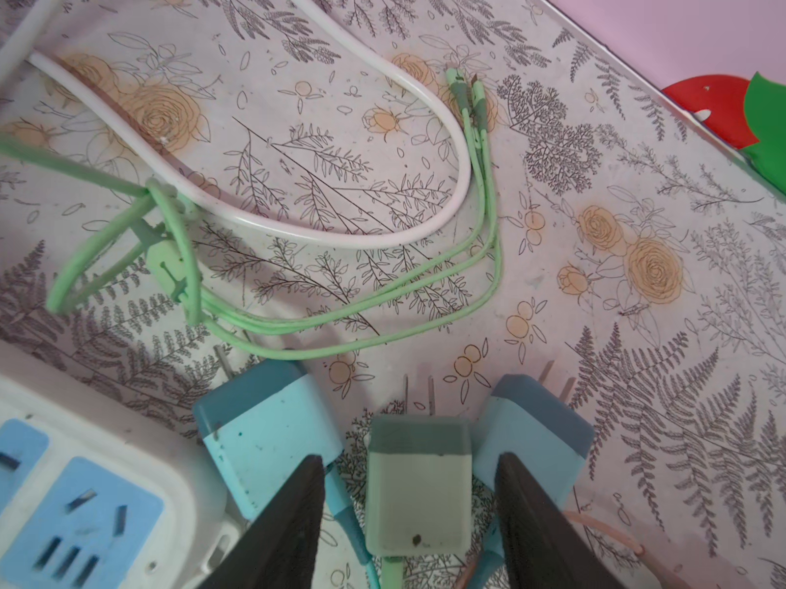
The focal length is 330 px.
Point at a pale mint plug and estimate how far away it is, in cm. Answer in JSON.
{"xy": [419, 490], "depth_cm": 12.4}
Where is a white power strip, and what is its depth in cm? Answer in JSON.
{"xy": [97, 460], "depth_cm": 11.0}
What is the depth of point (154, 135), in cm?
16.8
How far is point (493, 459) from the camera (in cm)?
13.4
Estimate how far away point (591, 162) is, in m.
0.214
